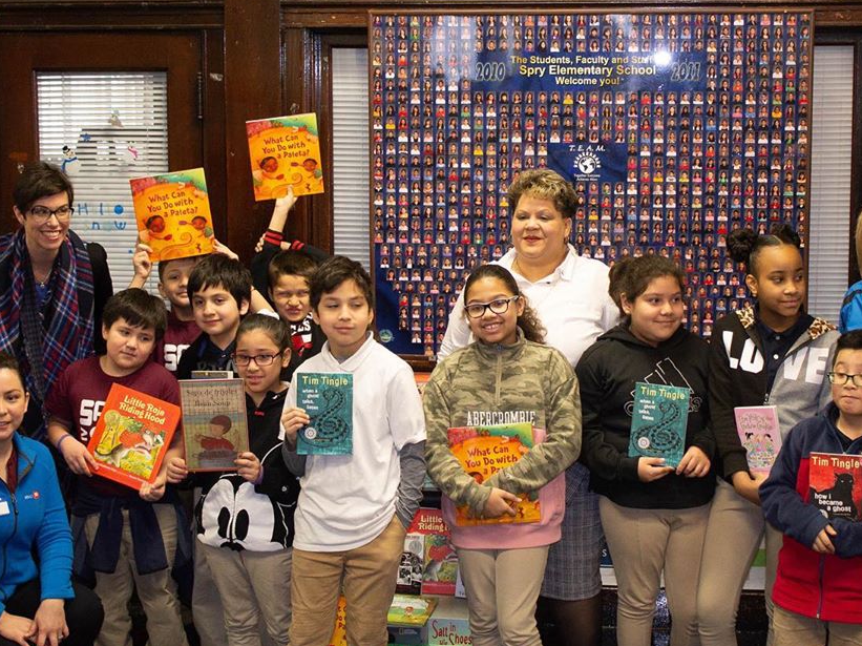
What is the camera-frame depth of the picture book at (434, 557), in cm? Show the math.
Edges: (430, 508), (430, 596)
Real size across the line of sight ≈ 33.0 cm
Apparent size = 596 − 508 = 88 px
Focal length ≈ 990 px
Depth = focal length × real size ÷ apparent size = 990 × 33.0 ÷ 88 = 371.2 cm
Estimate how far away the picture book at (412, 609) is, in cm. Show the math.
Edges: (388, 611), (433, 611)
Real size across the line of sight ≈ 16.2 cm
Apparent size = 433 − 388 = 45 px
Depth = focal length × real size ÷ apparent size = 990 × 16.2 ÷ 45 = 356.4 cm
